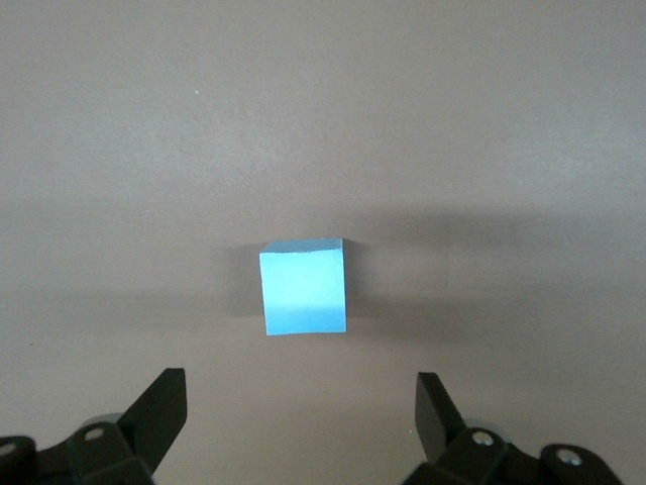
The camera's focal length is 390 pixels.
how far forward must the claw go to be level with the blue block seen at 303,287 The blue block seen at 303,287 is 10.9 cm ahead.
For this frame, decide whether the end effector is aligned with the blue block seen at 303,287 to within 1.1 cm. no
